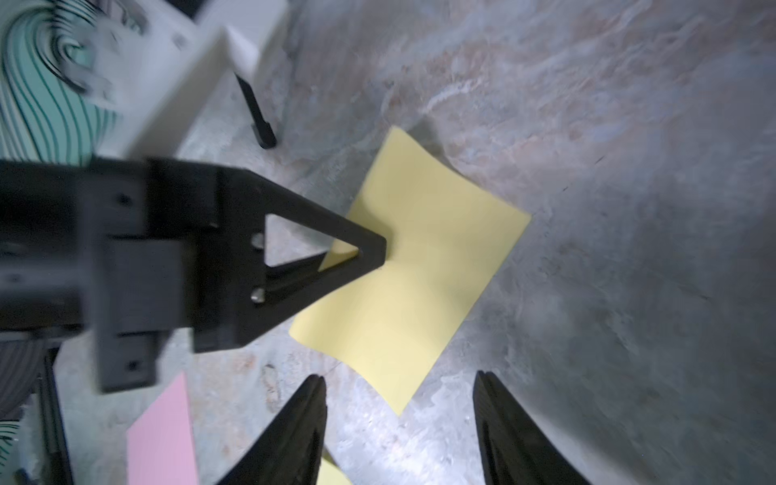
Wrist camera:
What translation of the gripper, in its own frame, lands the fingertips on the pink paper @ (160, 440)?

0.218 metres to the left; 0.178 metres down; 0.083 metres forward

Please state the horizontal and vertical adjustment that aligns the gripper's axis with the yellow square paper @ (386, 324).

0.006 metres to the left; 0.021 metres down

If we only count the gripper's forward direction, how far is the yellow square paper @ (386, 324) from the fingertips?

Roughly 0.055 metres

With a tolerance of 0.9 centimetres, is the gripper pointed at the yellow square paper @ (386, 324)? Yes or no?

No

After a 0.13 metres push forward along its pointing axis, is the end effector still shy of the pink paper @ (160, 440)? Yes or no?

No

